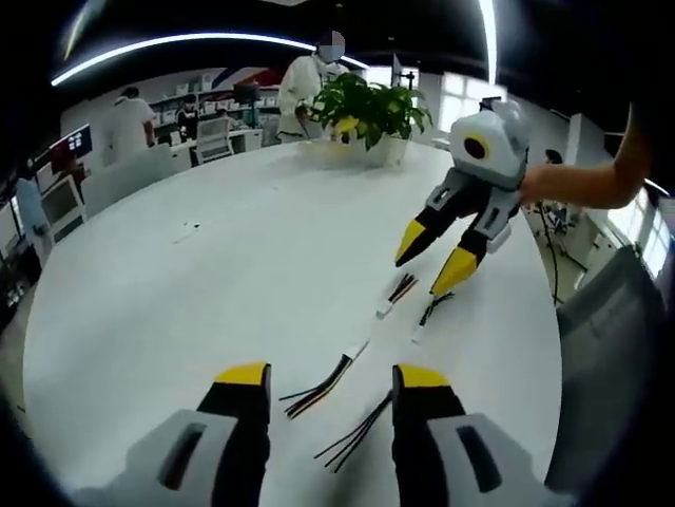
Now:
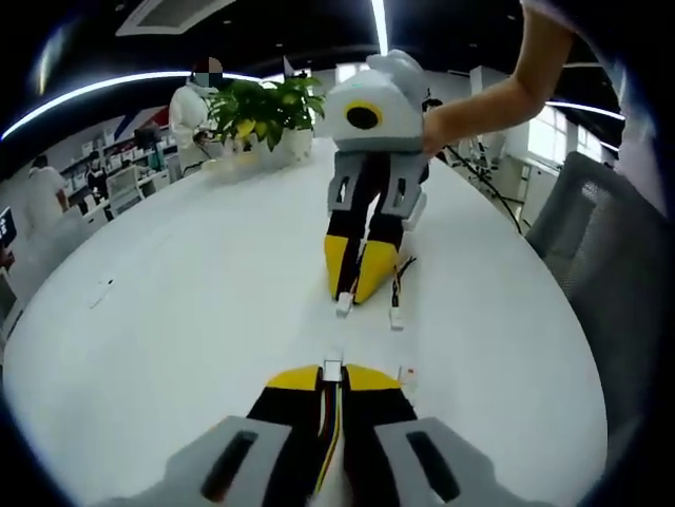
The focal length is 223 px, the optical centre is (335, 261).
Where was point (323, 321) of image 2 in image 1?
[366, 317]
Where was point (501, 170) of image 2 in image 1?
[577, 229]
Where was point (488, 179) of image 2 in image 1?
[563, 234]
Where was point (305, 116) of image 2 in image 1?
[404, 124]
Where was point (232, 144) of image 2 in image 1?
[332, 130]
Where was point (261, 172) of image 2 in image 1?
[353, 166]
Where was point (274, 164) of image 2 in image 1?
[368, 162]
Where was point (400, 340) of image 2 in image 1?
[415, 352]
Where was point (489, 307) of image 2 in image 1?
[491, 356]
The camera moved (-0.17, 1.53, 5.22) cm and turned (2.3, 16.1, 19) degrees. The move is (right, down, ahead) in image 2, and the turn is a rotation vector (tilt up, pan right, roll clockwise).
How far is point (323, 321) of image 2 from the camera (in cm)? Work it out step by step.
In image 1: (366, 317)
Lens distortion: small
With the camera's turn undone = (366, 317) rotated by (-2.3, -16.1, -19) degrees = (322, 323)
Disparity in y = 323 - 321 = 2 px, too small to triangulate
Depth by eye: about 15.6 cm
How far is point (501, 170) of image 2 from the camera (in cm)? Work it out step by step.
In image 1: (577, 229)
Lens distortion: too large to triangulate
Depth by eye: about 245.0 cm
